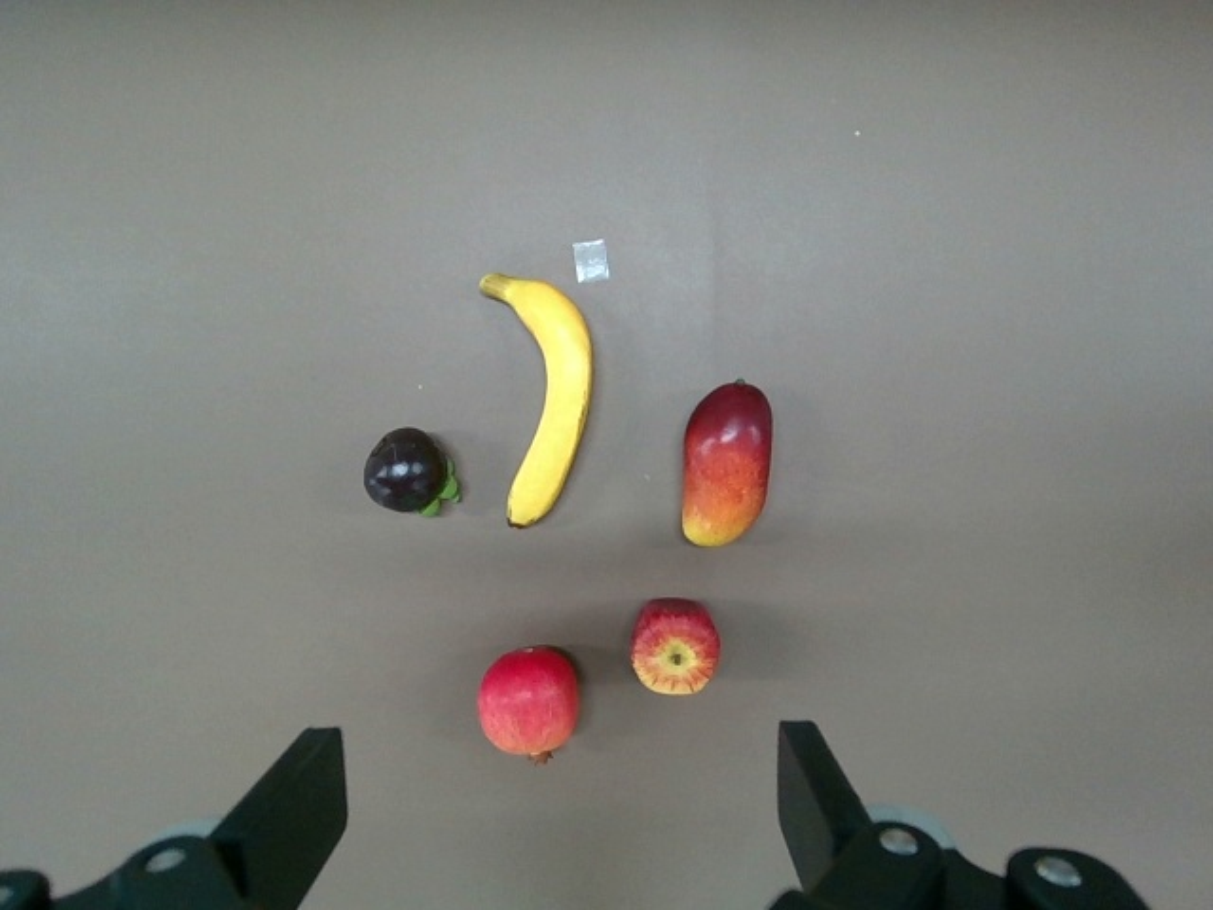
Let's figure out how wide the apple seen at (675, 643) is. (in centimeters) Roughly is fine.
6 cm.
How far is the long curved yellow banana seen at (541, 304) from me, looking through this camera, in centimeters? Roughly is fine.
53 cm.
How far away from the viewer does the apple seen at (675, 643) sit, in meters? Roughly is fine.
0.52 m.
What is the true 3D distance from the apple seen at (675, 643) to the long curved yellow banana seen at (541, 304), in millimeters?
262 mm.
